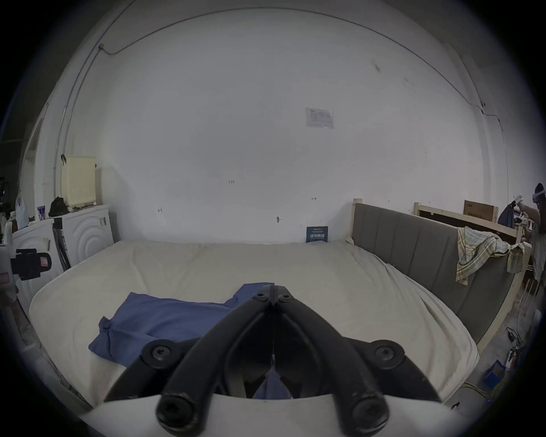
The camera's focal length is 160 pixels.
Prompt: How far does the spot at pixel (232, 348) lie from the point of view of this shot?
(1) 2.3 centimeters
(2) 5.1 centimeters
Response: (2)

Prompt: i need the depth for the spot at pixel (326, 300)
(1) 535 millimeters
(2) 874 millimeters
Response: (1)

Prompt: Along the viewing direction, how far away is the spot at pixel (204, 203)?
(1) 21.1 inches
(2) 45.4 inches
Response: (2)

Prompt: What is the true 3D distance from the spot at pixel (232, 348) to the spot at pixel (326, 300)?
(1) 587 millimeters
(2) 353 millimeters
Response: (1)

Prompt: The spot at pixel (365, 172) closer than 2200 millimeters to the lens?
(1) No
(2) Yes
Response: (2)

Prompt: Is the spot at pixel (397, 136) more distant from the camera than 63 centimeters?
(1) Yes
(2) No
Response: (1)

